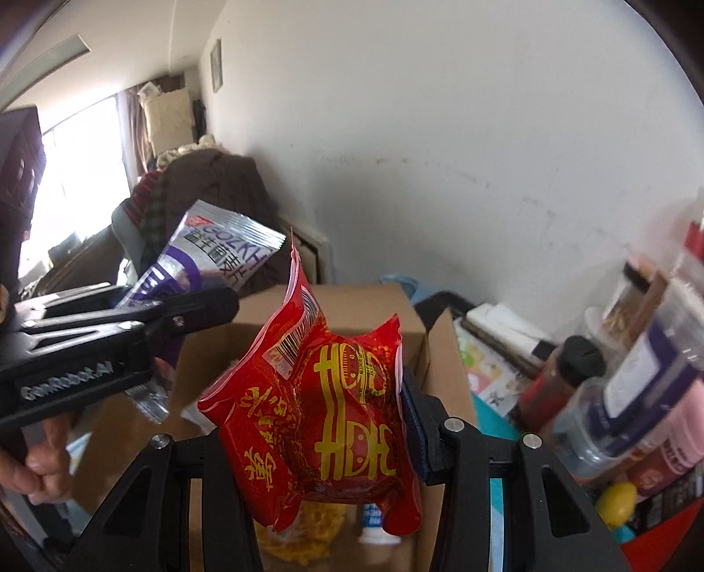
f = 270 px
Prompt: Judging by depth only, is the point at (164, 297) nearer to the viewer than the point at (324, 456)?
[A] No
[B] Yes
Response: [A]

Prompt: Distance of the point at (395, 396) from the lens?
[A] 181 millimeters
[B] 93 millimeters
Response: [B]

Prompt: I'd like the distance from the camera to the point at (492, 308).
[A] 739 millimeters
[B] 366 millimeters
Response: [B]

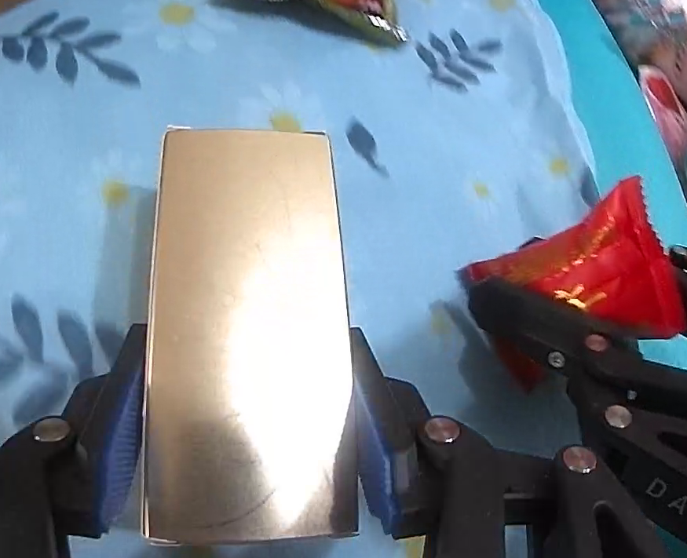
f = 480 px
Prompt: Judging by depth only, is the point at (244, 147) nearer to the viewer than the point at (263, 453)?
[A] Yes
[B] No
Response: [B]

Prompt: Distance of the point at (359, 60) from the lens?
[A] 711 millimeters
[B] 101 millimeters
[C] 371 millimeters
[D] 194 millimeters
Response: [D]

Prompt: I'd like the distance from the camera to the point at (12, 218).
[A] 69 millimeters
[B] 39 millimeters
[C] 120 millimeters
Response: [C]

